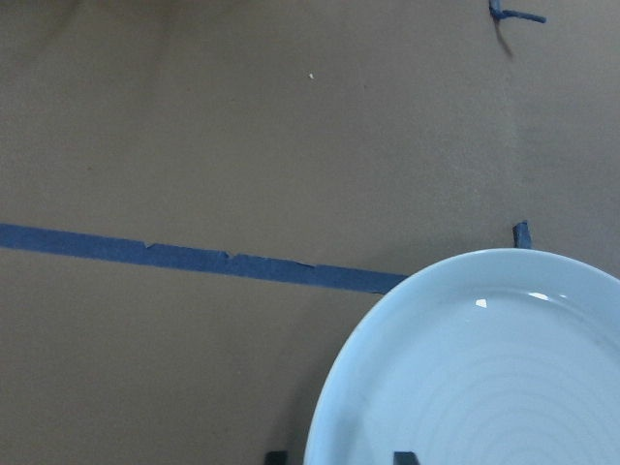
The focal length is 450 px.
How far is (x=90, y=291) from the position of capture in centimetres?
17.1

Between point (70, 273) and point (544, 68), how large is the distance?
269mm

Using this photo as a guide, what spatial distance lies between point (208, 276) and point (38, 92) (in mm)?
113

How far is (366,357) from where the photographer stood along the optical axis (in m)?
0.166

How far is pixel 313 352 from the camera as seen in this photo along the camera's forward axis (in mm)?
177

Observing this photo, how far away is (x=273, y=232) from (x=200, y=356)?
2.31 inches

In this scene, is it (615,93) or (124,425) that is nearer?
(124,425)

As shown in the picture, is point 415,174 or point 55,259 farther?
point 415,174

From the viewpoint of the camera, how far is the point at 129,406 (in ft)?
0.521

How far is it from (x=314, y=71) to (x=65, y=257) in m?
0.144

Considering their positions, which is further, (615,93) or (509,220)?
(615,93)

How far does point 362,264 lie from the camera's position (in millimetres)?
195

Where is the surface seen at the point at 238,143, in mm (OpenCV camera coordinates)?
(-33, -42, 206)

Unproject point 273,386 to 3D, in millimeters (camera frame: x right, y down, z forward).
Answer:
(-14, 57, 170)

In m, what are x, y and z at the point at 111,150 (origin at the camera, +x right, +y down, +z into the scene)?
(-0.085, -0.036, 0.193)

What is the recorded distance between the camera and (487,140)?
233 millimetres

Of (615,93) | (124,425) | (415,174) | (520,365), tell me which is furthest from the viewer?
(615,93)

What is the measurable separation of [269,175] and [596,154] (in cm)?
17.9

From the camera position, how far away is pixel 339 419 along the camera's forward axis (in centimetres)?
15.7

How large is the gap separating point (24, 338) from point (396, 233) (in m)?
0.152

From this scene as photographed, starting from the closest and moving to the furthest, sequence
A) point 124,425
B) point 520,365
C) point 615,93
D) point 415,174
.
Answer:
point 124,425
point 520,365
point 415,174
point 615,93

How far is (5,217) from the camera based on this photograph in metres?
0.175

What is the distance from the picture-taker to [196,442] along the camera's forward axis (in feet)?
0.520
